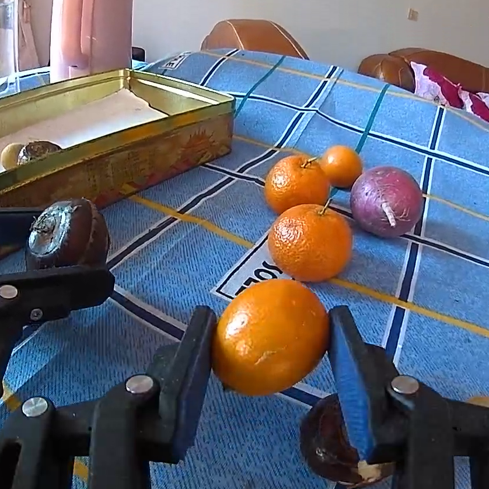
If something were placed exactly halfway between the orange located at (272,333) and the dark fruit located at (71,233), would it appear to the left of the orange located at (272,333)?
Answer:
Yes
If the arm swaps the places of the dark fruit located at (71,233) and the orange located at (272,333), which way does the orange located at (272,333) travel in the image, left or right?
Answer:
Left
